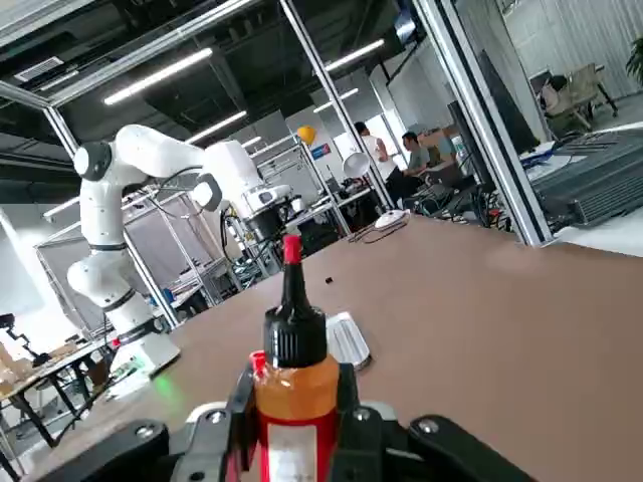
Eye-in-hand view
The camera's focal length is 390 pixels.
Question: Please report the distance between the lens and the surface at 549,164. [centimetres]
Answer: 122.6 centimetres

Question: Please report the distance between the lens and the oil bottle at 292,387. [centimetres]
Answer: 12.4 centimetres

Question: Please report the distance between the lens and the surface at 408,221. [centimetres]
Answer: 150.6 centimetres

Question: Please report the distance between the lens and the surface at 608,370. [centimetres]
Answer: 35.9 centimetres

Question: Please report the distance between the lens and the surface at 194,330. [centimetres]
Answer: 150.8 centimetres

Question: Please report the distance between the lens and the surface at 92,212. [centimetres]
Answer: 109.2 centimetres

